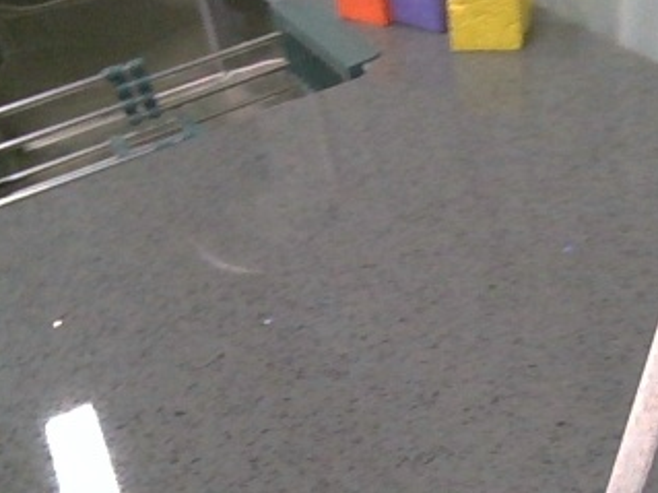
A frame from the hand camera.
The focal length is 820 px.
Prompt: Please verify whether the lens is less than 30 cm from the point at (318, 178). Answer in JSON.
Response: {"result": false}

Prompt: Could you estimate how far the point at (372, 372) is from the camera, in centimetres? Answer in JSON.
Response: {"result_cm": 42.8}

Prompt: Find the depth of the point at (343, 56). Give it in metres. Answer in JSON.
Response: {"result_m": 0.751}

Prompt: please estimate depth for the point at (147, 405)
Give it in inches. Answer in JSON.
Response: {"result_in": 17.5}

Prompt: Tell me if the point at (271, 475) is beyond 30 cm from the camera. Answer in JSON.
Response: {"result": true}

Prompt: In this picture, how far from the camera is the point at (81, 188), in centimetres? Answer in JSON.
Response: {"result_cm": 65.9}

